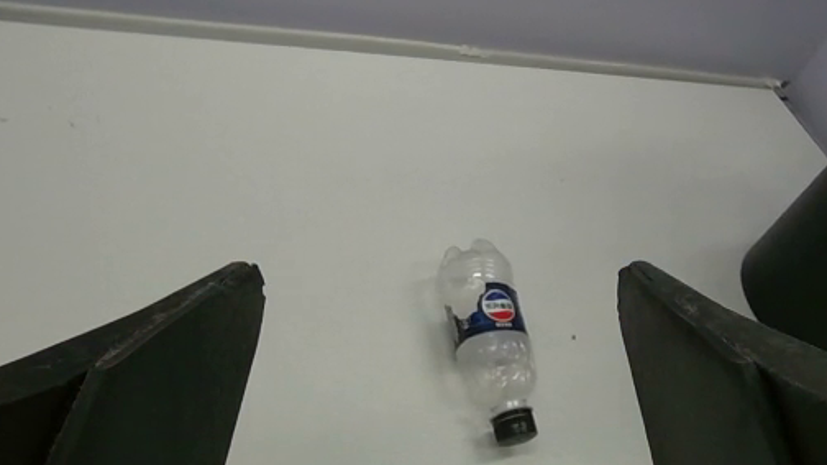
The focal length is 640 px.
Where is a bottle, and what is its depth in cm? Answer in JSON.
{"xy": [496, 359], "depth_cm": 44.9}
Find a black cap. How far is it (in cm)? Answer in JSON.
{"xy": [514, 428], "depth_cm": 44.3}
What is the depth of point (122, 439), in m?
0.088
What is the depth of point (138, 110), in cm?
57.2
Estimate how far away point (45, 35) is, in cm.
60.1
